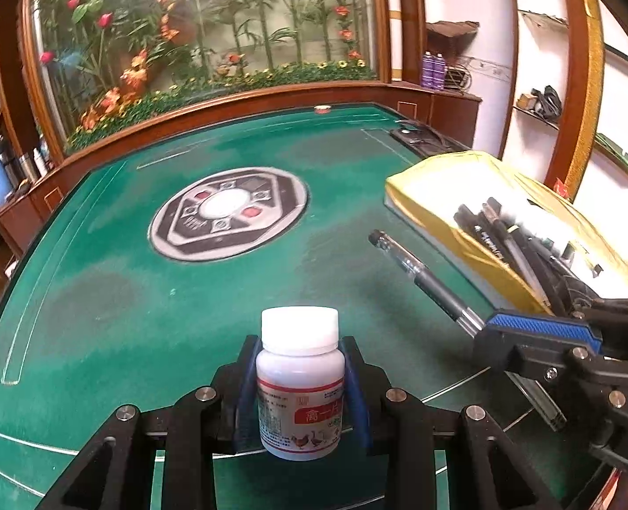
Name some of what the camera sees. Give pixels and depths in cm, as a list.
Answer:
- small white pill bottle (300,382): 8.5 cm

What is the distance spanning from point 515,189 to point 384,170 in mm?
186

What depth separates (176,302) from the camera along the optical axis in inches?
7.86

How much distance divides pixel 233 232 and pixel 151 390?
16.7 cm

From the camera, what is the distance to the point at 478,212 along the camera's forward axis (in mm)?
251

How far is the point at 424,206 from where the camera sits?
0.727 feet

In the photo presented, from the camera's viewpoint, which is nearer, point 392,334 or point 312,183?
point 392,334

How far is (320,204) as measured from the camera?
11.49 inches

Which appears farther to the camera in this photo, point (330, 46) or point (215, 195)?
point (330, 46)

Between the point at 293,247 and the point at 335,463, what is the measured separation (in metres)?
0.176

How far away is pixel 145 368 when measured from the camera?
0.154 m

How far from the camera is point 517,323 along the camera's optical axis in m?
0.091

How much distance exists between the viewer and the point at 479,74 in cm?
112.9

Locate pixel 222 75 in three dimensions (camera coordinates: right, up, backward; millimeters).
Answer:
(-419, 874, -1043)

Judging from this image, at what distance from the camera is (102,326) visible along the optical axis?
18.0 centimetres

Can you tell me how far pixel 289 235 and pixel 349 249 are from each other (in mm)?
58

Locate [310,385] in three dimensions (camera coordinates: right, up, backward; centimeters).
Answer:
(-0.1, -4.5, -8.5)

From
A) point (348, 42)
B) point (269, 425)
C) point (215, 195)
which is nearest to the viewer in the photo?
point (269, 425)
